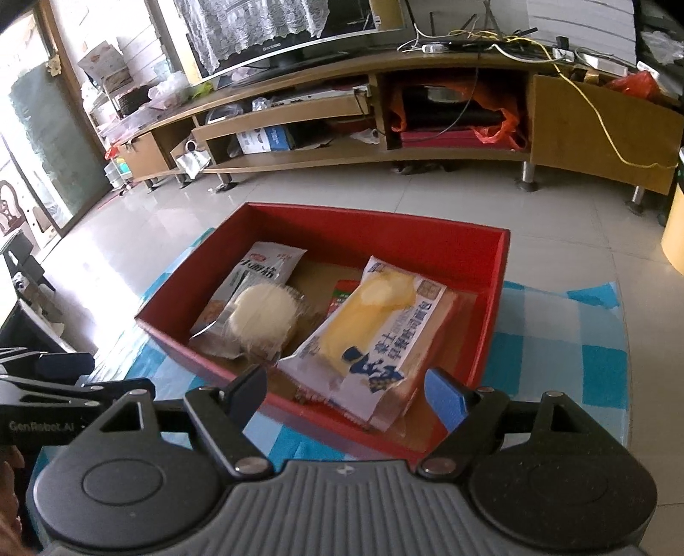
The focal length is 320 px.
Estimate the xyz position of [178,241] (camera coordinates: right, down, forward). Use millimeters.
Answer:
(-622, -208, 1071)

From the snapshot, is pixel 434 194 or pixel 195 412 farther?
pixel 434 194

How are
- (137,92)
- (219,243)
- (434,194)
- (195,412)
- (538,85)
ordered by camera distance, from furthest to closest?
(137,92) > (434,194) > (538,85) > (219,243) > (195,412)

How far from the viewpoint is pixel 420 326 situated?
0.24m

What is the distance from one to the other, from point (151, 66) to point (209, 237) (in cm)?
171.2

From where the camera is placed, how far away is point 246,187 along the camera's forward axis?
3.845 feet

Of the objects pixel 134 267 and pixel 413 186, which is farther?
pixel 134 267

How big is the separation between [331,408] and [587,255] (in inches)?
28.24

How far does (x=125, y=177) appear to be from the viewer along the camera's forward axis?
1758 millimetres

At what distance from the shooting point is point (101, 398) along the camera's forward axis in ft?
0.41

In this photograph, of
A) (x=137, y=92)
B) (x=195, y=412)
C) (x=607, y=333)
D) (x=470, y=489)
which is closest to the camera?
(x=470, y=489)

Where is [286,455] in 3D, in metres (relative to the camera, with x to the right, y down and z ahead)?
(-0.043, 0.118, 0.215)

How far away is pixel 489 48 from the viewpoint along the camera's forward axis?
0.56 m

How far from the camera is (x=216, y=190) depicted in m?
1.22

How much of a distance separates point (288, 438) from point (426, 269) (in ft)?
0.63

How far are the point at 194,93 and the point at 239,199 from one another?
726 mm

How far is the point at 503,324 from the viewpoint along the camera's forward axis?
24.9 cm

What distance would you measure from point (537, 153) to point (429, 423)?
747 millimetres

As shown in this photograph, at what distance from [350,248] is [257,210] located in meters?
0.12

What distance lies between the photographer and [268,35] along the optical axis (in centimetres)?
79.0

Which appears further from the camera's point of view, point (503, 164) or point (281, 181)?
point (281, 181)

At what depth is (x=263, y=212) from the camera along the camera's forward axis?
34.3 cm

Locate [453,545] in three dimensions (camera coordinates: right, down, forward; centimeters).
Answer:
(1.6, 3.7, 3.5)
